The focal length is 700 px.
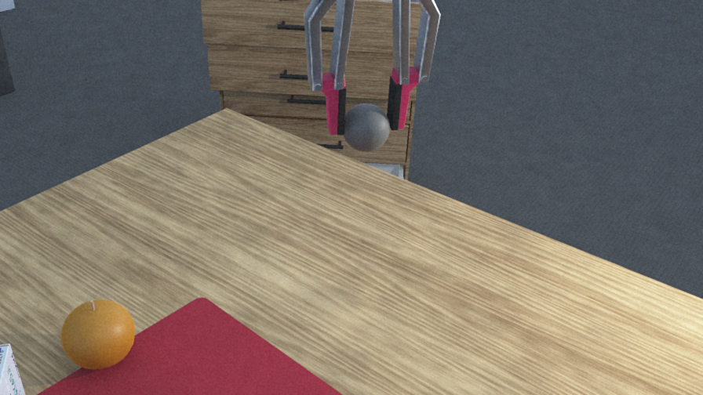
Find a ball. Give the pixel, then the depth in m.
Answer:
[366,127], 0.503 m

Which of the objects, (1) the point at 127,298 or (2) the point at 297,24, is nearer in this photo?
(1) the point at 127,298

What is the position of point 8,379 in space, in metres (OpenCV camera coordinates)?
(-0.263, 0.140, 0.538)

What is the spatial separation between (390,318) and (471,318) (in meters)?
0.082

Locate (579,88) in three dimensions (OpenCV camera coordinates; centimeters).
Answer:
(91.0, -43.4, 280.3)

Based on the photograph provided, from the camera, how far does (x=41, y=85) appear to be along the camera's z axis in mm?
2616

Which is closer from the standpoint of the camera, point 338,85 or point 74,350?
point 338,85

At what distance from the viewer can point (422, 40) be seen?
485mm

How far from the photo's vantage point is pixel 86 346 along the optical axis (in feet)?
1.963

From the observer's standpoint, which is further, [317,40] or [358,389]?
[358,389]

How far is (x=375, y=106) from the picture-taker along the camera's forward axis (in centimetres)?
51.3

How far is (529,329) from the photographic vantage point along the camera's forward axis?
700 mm

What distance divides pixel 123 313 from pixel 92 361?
48mm

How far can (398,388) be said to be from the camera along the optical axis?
2.063 ft

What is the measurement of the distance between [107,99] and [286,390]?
84.76 inches

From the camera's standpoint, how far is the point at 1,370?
0.528 metres

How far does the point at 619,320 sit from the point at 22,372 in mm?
575

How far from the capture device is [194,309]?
2.310 feet
